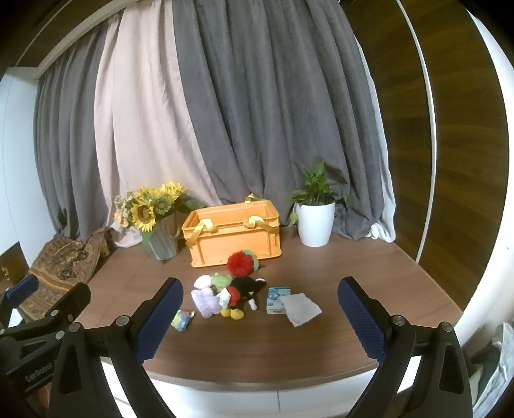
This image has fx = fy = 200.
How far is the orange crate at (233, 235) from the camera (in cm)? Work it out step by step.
True size ~ 28.1 cm
Opposite edges: (185, 239), (279, 226)
Apparent size = sqrt((279 - 185)**2 + (239 - 226)**2) = 95 px
Depth = focal length * true size / apparent size = 200 * 28.1 / 95 = 59.2 cm
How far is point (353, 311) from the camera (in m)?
0.084
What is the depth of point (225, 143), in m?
0.654
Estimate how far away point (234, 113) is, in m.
0.618
